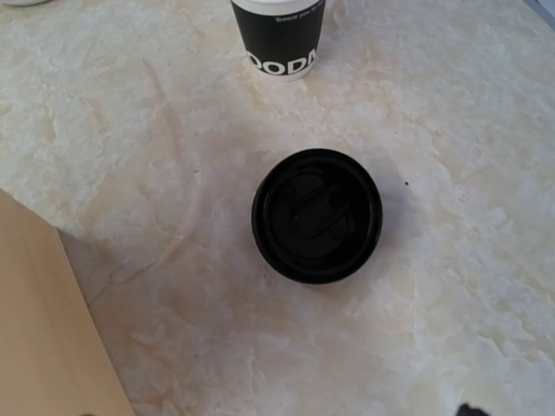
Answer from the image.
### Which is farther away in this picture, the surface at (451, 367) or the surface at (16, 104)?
The surface at (16, 104).

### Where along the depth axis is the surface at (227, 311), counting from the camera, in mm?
Approximately 320 mm.

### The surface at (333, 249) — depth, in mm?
Approximately 316 mm.

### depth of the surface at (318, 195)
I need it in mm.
Approximately 307 mm.

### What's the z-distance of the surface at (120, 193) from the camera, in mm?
Approximately 364 mm.

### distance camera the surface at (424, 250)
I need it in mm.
Approximately 328 mm.

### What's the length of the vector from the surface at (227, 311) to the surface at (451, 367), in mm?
Approximately 167 mm.

